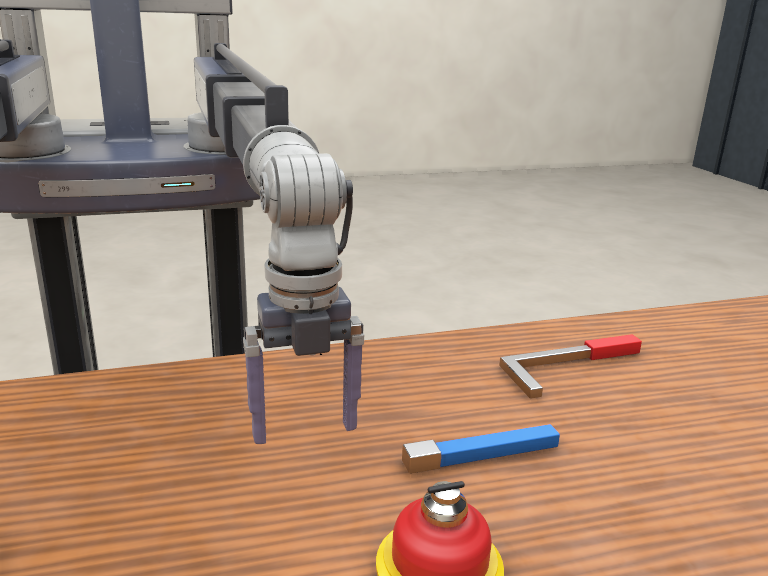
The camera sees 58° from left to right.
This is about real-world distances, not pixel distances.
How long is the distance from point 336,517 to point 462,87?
5.10m

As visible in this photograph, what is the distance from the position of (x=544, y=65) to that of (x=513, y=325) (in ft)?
16.07

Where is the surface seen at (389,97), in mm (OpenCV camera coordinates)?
(42, -1461, 5312)

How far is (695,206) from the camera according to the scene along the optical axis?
196.54 inches

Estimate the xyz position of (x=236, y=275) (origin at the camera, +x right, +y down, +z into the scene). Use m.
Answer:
(-0.335, -0.028, 1.571)

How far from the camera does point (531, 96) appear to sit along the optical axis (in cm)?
566.4

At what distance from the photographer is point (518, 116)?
5.70m

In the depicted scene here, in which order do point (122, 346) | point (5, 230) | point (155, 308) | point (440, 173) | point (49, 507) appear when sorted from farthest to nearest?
1. point (440, 173)
2. point (5, 230)
3. point (155, 308)
4. point (122, 346)
5. point (49, 507)

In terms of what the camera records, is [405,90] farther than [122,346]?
Yes

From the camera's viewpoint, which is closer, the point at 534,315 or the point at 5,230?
the point at 534,315

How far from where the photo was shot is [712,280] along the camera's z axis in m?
3.64

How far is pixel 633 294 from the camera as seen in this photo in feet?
11.24

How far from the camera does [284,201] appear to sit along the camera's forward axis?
1.859 feet

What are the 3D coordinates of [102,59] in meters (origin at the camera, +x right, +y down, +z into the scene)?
(-0.498, -0.405, 1.226)

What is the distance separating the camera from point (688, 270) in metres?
3.77

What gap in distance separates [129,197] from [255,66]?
4.04m

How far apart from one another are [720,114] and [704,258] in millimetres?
2559

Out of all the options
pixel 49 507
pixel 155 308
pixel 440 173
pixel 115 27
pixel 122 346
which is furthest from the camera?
pixel 440 173

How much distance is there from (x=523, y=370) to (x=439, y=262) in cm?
274.8

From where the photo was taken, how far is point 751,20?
18.024ft

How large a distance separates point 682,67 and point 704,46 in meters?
0.26

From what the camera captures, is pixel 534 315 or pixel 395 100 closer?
pixel 534 315

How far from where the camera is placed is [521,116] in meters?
5.71
